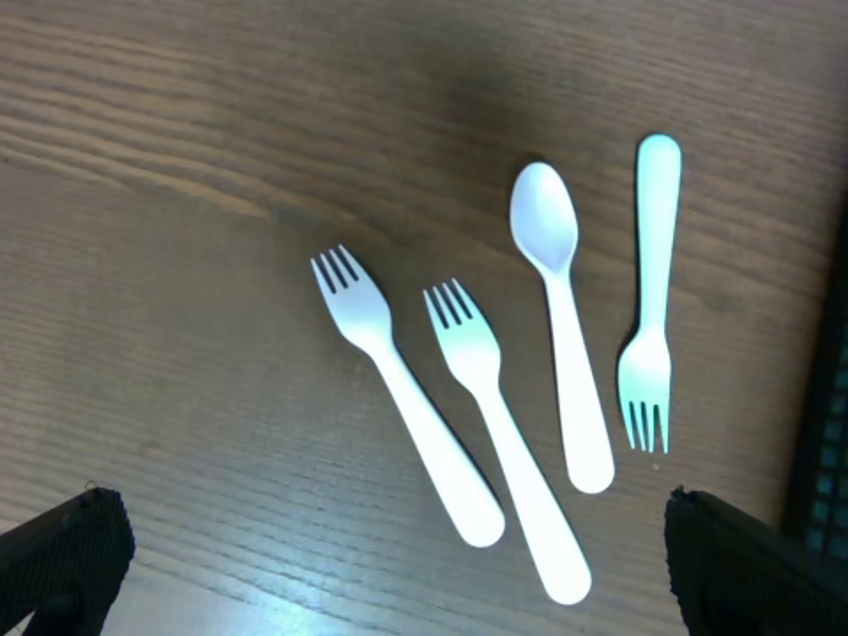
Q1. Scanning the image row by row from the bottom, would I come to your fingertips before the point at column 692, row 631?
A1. Nope

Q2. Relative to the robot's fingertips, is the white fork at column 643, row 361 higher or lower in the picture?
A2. Higher

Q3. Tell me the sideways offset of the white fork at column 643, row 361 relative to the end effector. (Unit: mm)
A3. 124 mm right

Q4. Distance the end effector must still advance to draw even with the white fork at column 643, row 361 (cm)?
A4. 17.1 cm

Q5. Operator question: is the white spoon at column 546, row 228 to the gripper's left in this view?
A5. Nope

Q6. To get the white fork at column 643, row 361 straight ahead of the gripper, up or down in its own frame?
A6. Down

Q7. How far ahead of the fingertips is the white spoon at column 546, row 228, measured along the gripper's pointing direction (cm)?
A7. 20.6 cm

